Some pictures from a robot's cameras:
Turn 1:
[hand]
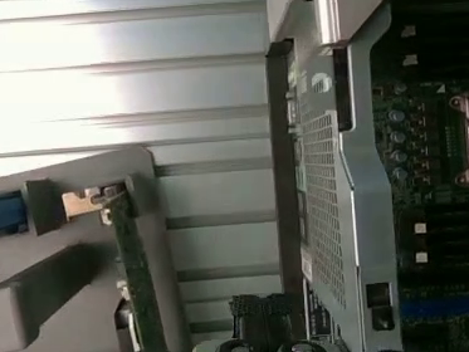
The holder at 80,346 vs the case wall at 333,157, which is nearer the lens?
case wall
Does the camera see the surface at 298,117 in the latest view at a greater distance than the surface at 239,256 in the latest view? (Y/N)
N
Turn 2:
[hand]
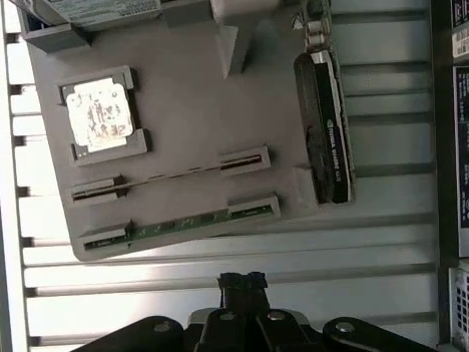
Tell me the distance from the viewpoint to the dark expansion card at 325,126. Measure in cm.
22.7
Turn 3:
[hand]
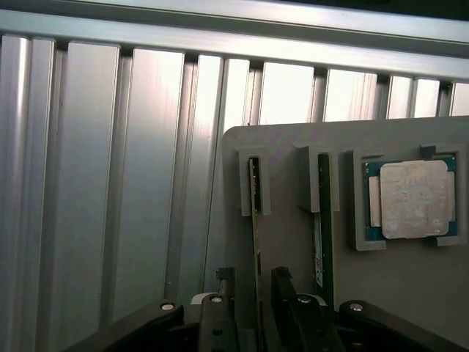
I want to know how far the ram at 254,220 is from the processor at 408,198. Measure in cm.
8.8
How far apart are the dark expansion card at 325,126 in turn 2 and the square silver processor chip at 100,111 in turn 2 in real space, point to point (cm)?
15.8
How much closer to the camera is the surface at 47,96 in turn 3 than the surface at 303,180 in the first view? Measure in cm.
14.7
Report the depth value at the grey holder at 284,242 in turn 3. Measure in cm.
17.3
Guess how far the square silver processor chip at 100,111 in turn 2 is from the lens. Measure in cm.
27.8
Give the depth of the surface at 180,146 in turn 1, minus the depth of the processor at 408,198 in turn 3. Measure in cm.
20.9
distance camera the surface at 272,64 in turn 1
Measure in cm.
35.1
